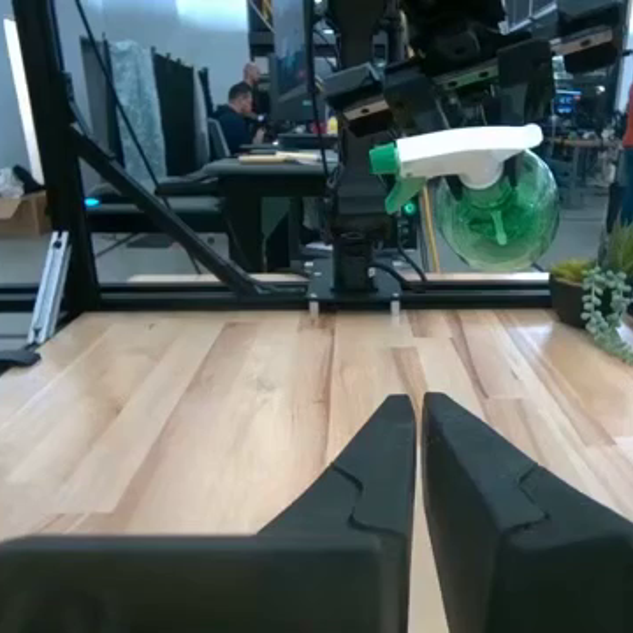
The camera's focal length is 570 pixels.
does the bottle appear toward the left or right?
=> right
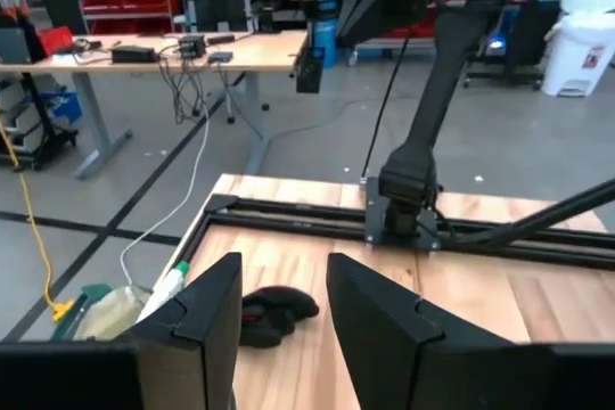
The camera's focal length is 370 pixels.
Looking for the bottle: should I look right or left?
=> left
